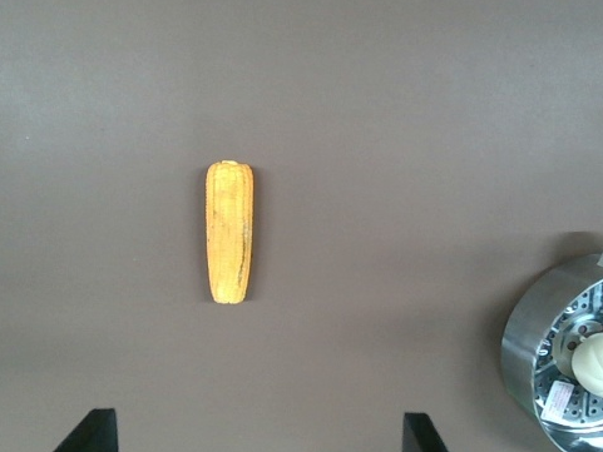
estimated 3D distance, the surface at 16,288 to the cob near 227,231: 26.2 centimetres.
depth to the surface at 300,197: 55.5 centimetres.
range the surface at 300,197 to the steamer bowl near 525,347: 30.6 centimetres.
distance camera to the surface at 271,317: 57.4 centimetres.
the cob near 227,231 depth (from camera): 51.0 centimetres.
